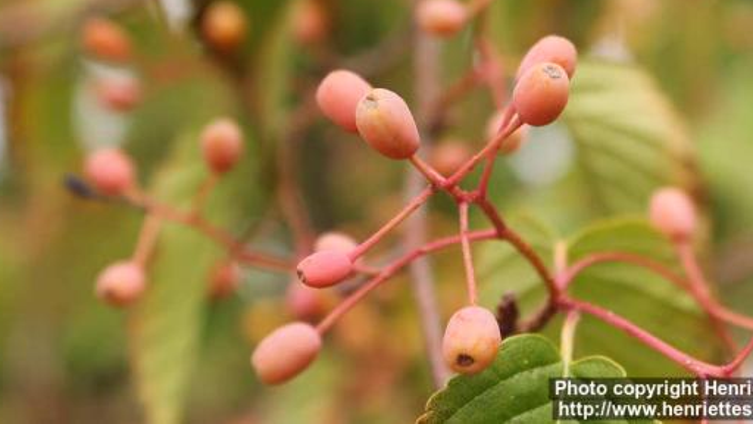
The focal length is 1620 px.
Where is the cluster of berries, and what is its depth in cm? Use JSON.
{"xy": [405, 145], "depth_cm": 18.0}
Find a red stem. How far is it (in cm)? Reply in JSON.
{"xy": [394, 271], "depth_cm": 19.1}
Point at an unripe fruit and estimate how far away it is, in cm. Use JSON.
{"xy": [387, 124], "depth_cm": 17.9}
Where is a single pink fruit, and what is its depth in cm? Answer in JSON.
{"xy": [286, 352], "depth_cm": 19.1}
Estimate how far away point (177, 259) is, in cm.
25.7
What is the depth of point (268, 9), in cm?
28.2
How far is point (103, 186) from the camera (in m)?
0.24
